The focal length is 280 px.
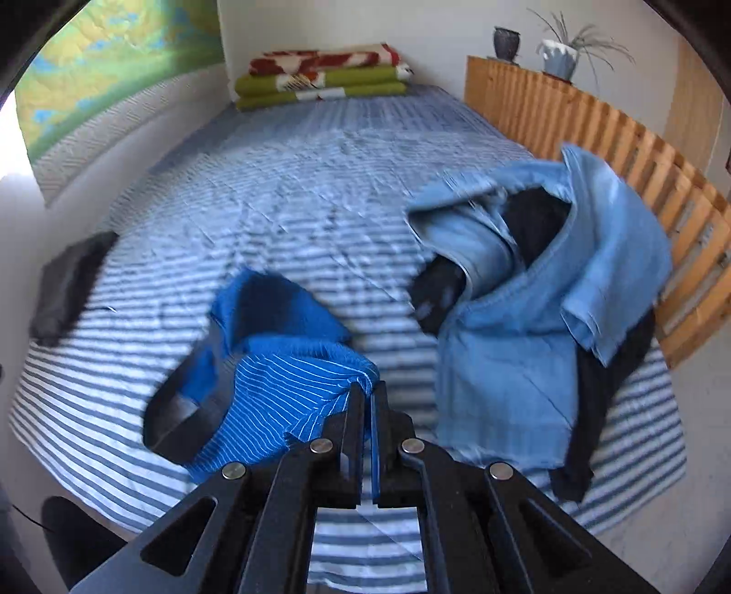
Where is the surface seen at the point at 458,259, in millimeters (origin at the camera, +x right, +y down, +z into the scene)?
(86, -53, 248)

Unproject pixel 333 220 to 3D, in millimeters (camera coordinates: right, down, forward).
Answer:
(-52, -152, 423)

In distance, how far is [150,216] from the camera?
1.705 feet

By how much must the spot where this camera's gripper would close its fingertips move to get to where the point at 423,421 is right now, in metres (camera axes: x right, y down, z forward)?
(0.052, 0.062, 0.119)

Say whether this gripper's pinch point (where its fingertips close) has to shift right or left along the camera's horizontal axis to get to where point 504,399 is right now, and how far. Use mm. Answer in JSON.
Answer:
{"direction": "right", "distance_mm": 129}

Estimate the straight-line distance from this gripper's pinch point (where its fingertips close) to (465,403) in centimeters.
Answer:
15.3

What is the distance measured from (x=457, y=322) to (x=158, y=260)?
1.679 ft

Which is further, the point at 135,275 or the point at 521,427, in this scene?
the point at 135,275

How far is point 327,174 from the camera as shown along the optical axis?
0.517 metres

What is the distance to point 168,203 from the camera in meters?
0.542

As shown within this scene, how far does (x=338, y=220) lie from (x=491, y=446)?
373mm

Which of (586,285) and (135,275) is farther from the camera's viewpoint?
(135,275)

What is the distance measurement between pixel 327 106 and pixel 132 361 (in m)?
1.207

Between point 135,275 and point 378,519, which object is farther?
point 135,275

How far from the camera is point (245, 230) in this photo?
426 mm

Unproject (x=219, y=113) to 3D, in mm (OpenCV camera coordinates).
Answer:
(-927, -1284, 1246)

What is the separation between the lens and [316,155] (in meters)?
0.583

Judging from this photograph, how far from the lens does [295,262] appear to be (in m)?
0.374

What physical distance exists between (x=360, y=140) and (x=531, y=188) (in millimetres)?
518

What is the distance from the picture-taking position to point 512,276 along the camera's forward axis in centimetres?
26.8

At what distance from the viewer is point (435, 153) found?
0.569 meters

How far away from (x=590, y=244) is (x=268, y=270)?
40.0 centimetres

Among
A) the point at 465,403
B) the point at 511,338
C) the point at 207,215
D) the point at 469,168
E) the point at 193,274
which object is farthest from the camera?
the point at 469,168

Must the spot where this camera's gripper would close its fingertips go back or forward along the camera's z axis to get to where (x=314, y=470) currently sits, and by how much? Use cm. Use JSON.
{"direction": "back", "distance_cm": 6.2}

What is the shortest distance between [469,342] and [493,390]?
58 millimetres

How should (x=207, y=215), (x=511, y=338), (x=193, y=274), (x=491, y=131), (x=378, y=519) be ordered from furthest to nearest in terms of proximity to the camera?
1. (x=491, y=131)
2. (x=207, y=215)
3. (x=193, y=274)
4. (x=511, y=338)
5. (x=378, y=519)

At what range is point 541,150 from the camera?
1.984 feet
